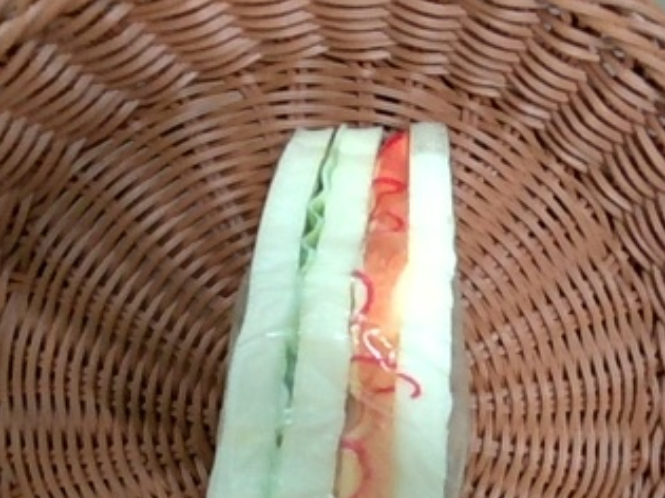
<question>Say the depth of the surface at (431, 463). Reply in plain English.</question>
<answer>I'd estimate 6.6 inches.</answer>
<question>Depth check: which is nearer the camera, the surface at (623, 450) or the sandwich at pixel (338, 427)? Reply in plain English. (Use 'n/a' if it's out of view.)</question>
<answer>The closer one is the sandwich at pixel (338, 427).</answer>
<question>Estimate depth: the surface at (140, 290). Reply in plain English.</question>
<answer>Maybe 10.2 inches.</answer>
